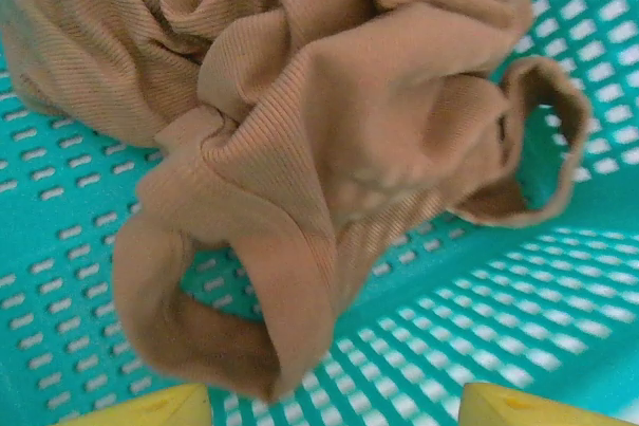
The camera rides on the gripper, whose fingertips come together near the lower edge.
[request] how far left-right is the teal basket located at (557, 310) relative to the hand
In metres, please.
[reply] The left/right displacement of the teal basket located at (557, 310) relative to the tool tip is 0.082 metres right.
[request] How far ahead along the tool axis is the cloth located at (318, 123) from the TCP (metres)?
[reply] Counting only the direction the gripper points, the cloth located at (318, 123) is ahead of the jaw tips by 0.055 metres.
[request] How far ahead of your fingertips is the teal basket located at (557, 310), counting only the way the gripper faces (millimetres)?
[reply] Depth-wise, along the approach, the teal basket located at (557, 310) lies in front of the fingers by 58 millimetres.
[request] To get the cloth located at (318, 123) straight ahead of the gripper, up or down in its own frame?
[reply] In the end effector's frame, pointing straight at the cloth located at (318, 123) requires the gripper to move up.
